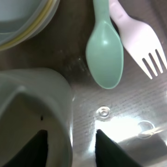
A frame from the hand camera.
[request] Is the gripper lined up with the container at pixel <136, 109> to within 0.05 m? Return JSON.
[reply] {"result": false}
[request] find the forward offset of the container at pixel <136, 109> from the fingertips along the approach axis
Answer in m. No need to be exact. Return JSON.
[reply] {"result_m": 0.05}
